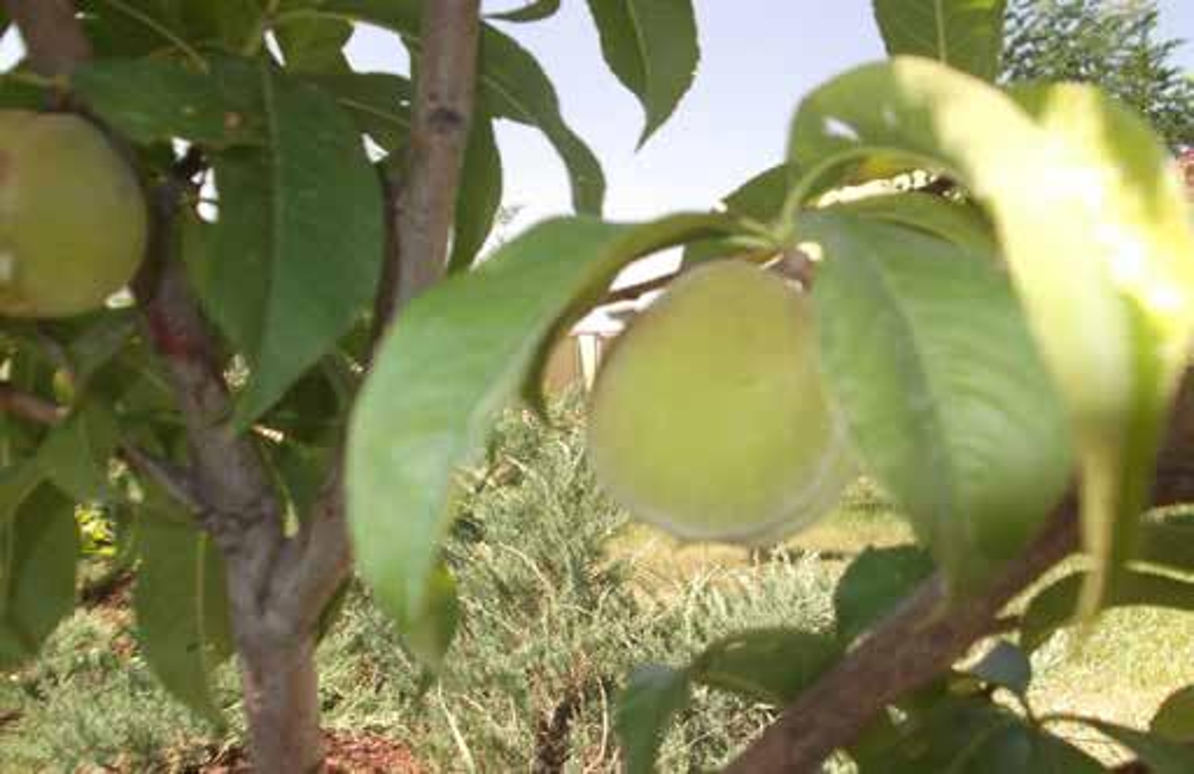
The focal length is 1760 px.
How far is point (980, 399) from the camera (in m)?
0.26
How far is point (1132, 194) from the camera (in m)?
0.25
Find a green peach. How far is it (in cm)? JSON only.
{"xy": [719, 411], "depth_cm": 33.3}
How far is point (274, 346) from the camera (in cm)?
42.1
